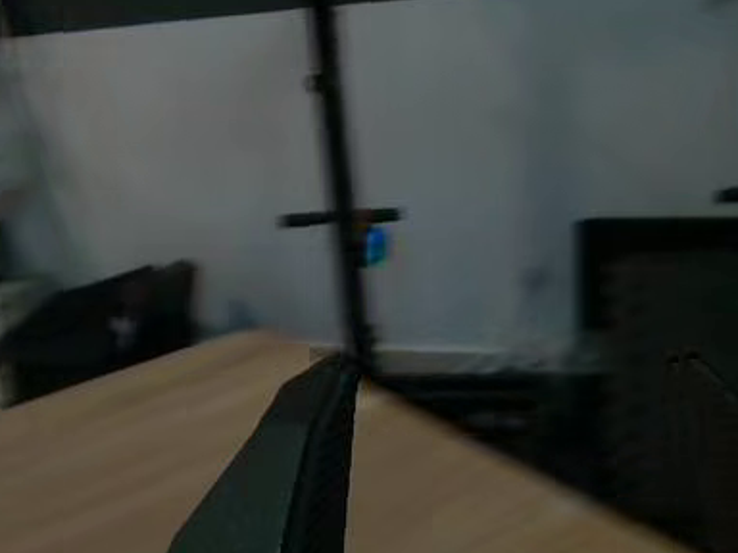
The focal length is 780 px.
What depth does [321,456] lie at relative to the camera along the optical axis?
0.08 metres

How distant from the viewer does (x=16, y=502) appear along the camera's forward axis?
0.48 m

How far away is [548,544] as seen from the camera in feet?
1.21

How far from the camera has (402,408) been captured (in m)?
0.52

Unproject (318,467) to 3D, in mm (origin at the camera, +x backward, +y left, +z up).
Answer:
(-80, 5, -19)

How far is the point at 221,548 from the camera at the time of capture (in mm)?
71

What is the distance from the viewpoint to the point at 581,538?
37.0 centimetres

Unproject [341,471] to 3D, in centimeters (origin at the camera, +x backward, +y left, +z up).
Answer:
(-9.3, 0.3, -2.3)

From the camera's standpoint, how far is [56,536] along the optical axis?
0.44 meters

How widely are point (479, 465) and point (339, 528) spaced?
366mm

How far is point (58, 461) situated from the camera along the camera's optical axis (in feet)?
1.70

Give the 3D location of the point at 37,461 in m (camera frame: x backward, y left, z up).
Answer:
(-0.522, 0.211, -0.119)

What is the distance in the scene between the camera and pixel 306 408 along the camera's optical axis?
0.289 ft

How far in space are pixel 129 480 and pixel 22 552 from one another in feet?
0.23
